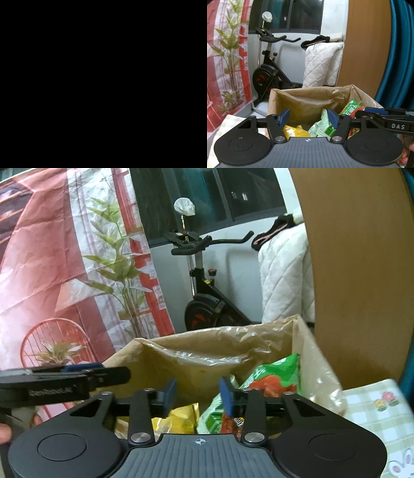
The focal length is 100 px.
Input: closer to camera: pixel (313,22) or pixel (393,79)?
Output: pixel (393,79)
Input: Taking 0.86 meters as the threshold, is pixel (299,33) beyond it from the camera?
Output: yep
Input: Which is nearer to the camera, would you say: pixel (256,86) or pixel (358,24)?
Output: pixel (358,24)
